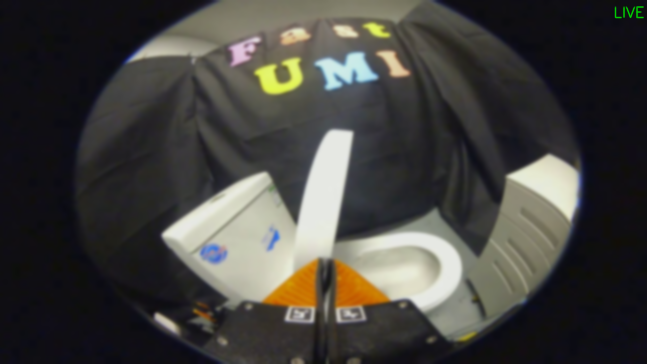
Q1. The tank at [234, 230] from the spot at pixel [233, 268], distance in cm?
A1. About 8.4 cm, straight-line.

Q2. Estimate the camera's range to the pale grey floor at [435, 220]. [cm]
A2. Depth: 103.3 cm.

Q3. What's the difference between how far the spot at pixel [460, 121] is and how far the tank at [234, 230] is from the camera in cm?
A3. My estimate is 41.6 cm.

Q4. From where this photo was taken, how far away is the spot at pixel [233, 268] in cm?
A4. Estimated at 25.1 cm.

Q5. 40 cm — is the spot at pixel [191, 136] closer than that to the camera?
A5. Nope

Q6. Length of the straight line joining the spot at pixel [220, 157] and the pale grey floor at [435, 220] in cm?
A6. ~153.0 cm

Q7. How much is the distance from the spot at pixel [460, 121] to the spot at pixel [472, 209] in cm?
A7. I'd say 61.7 cm.

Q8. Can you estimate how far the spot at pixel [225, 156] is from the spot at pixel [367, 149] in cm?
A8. Estimated: 89.0 cm.

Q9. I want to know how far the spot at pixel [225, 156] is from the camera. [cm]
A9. Depth: 95.1 cm.

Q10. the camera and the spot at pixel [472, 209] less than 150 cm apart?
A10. Yep

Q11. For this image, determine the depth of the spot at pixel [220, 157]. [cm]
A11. I'd say 93.2 cm.

